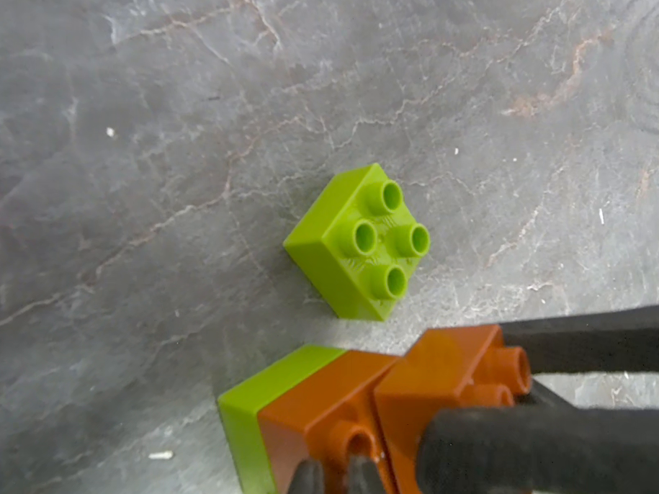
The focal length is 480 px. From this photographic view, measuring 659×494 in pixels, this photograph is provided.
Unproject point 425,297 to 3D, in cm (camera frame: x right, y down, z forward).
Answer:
(3.6, 1.7, 18.2)

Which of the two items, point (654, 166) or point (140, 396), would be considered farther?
point (654, 166)

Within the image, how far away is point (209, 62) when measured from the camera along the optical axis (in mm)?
130

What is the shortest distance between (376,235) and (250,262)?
0.035 meters

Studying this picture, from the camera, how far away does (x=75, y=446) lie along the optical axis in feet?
0.346

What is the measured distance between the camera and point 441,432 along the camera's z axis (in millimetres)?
89

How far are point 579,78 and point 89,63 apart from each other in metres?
0.279

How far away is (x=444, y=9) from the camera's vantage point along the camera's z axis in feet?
0.665

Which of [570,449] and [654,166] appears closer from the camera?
[570,449]

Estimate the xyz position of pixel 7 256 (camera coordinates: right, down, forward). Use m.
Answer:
(-0.065, 0.002, 0.099)

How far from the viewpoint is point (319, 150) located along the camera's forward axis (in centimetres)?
15.3

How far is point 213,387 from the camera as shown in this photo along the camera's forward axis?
4.96 inches

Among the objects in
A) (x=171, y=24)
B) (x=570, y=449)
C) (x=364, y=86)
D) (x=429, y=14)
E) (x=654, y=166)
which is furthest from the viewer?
(x=654, y=166)

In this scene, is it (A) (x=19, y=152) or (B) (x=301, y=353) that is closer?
(A) (x=19, y=152)

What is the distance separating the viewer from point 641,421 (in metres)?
0.074

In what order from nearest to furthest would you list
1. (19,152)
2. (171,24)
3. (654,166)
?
(19,152), (171,24), (654,166)

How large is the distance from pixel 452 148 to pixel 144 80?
0.127m

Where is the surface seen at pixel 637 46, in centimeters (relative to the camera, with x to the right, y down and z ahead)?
(23.7, -14.5, 36.1)

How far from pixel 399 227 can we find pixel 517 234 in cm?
10.8

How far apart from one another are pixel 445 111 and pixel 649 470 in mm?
153

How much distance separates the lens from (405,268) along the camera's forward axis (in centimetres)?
14.7

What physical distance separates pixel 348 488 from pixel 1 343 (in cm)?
7.2

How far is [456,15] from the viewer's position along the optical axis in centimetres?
20.8
